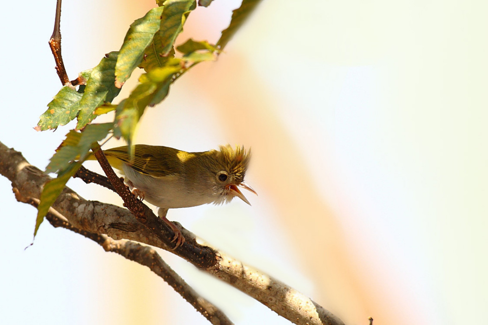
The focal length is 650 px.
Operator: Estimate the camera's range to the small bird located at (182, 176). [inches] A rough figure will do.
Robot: approximately 15 in
